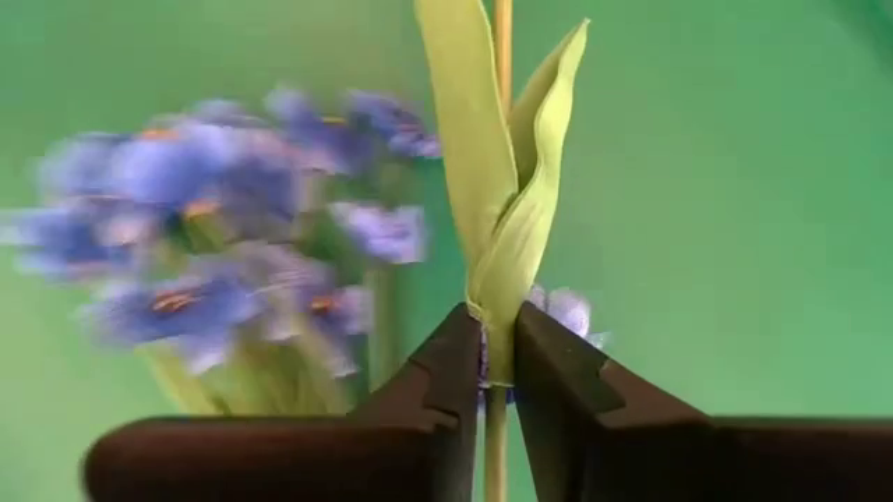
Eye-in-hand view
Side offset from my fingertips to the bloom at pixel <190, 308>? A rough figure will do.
10 cm to the left, roughly.
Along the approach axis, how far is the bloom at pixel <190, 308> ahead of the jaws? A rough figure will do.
About 4 cm.
